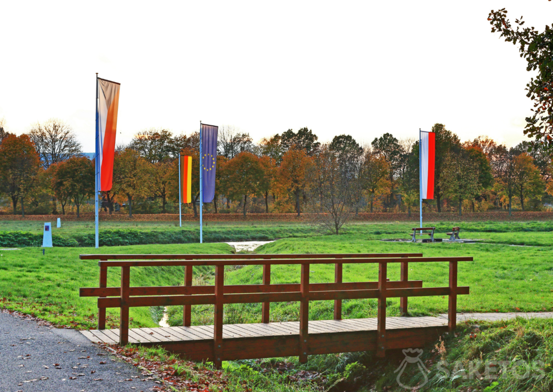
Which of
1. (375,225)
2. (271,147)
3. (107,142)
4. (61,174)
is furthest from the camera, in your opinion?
(271,147)

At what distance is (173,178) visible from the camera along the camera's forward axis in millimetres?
54062

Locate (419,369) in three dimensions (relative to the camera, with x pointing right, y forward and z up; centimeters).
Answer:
(213, 718, -259)

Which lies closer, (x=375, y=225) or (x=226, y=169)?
(x=375, y=225)

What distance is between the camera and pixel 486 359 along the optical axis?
658cm

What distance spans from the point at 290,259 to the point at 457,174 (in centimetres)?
5229

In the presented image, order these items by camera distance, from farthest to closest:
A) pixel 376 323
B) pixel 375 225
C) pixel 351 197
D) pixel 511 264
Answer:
pixel 375 225 → pixel 351 197 → pixel 511 264 → pixel 376 323

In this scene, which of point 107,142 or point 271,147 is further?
point 271,147

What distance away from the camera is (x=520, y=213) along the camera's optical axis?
2120 inches

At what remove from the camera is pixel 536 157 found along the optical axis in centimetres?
6569

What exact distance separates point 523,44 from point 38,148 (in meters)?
68.2

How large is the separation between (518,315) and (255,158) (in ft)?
152

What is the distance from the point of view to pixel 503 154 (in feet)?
229

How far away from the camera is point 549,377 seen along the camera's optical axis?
566 centimetres

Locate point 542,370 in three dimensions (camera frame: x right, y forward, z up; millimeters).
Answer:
(3234, 5840, -2124)

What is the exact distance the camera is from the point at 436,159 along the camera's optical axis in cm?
6116

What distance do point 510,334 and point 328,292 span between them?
2741mm

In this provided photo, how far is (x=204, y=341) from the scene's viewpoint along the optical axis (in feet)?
21.3

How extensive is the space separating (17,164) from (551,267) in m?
55.9

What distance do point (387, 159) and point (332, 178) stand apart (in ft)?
145

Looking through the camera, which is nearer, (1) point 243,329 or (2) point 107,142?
(1) point 243,329

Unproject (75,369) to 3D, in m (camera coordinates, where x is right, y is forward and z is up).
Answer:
(-2.21, 5.29, -1.91)

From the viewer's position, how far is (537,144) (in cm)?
613
